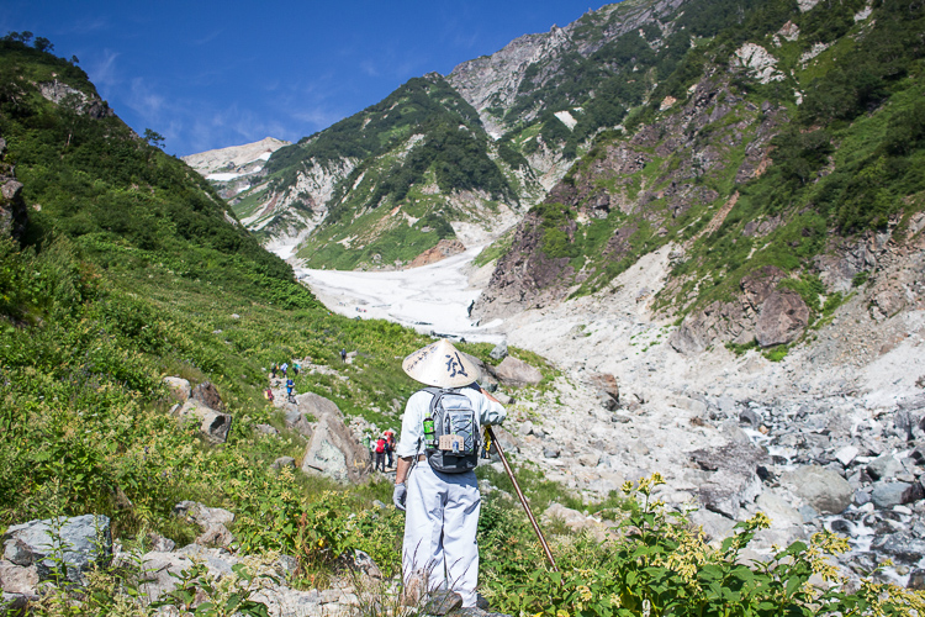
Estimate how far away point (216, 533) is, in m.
4.141
